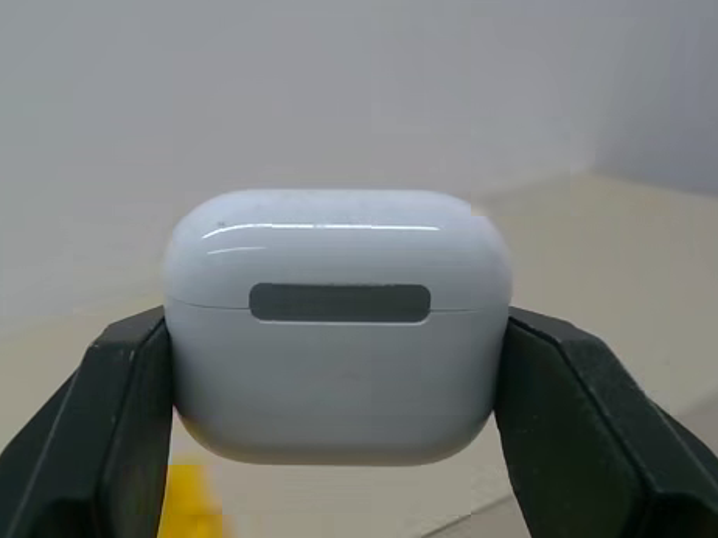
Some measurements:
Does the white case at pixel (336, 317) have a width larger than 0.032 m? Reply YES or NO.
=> YES
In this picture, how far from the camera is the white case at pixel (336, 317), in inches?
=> 3.3 in or so.
